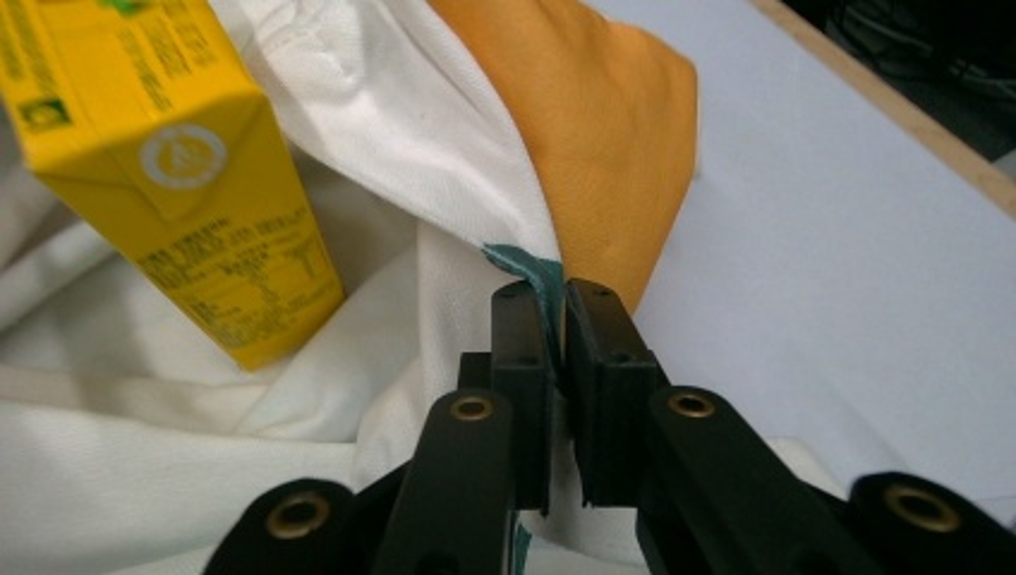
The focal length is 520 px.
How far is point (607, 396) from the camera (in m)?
0.08
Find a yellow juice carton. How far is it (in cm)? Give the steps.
Position in the image: (154, 180)
Edge pixels: (82, 214), (267, 103)
Apparent size = sqrt((267 - 82)^2 + (214 - 103)^2) = 216 px
True size ≈ 3.9 cm
Distance from the camera = focal length * true size / apparent size = 520 * 3.9 / 216 = 9.4 cm
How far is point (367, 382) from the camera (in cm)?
15.8
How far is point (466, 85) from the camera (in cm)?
10.3
